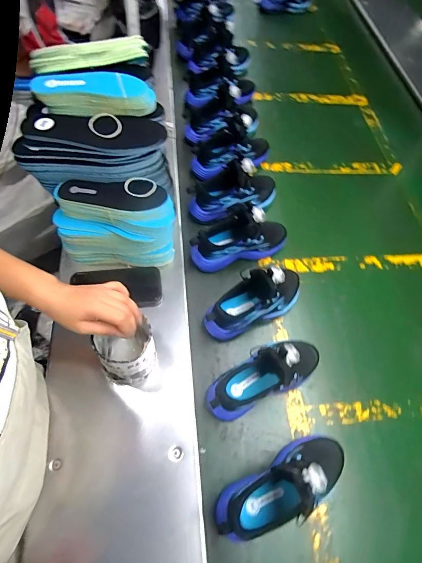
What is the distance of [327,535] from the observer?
485 mm

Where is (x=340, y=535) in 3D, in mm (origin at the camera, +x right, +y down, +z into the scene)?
(200, 390, 506)

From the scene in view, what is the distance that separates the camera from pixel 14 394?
10.49 inches

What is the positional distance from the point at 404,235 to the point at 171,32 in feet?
3.401

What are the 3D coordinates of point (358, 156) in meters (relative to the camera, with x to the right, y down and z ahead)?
(0.429, -0.364, 0.957)

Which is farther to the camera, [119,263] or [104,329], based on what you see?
[119,263]

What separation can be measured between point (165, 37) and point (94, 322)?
1107 mm

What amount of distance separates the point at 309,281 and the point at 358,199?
0.296 meters

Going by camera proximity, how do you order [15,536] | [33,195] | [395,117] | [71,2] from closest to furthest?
[15,536], [33,195], [71,2], [395,117]

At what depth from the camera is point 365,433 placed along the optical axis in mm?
563

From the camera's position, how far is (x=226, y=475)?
1.645ft

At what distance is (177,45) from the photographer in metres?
1.017

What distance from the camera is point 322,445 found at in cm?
51.1

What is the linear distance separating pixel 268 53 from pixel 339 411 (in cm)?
114.9

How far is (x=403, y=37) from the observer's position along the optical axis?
4.191 feet

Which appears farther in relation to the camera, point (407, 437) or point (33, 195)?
point (33, 195)

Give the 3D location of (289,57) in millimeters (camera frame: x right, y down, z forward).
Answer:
(271, -769, 1129)

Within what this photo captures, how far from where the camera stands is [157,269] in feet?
2.108

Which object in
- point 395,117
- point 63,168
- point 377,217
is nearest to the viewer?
point 63,168

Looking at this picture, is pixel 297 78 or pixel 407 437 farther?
pixel 297 78

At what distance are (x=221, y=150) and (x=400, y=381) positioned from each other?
0.604m

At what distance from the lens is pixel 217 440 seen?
1.746 ft

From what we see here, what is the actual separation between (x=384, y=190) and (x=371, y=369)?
49.3cm
